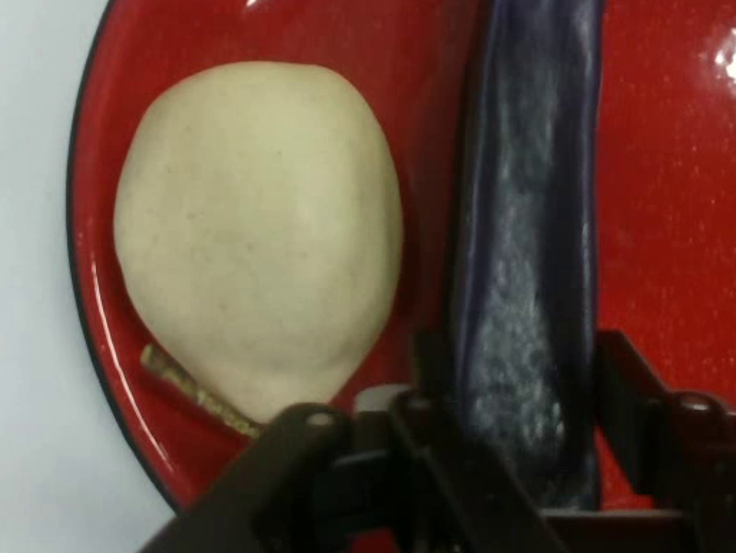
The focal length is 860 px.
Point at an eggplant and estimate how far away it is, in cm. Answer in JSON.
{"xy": [531, 192], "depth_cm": 17.9}
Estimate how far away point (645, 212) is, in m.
0.24
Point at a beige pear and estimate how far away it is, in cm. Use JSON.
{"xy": [261, 278], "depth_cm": 19.4}
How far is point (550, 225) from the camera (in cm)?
17.8
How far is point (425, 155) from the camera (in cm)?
24.5
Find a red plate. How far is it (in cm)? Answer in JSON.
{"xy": [718, 235], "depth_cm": 23.5}
